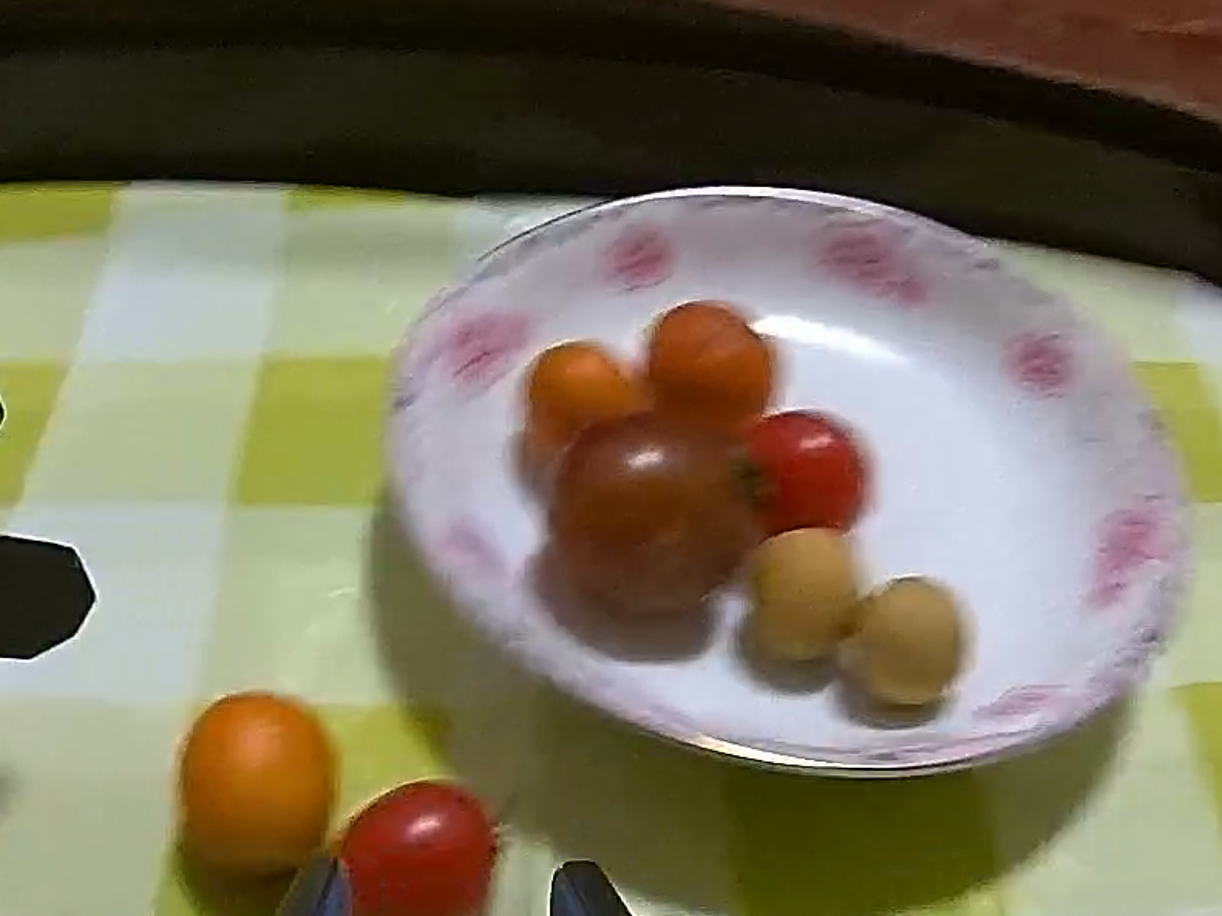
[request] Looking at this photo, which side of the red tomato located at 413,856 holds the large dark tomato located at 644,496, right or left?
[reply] right
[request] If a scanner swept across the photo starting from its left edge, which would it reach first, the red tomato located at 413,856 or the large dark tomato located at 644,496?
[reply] the red tomato
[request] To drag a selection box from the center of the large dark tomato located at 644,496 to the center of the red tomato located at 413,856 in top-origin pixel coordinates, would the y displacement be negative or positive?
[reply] positive
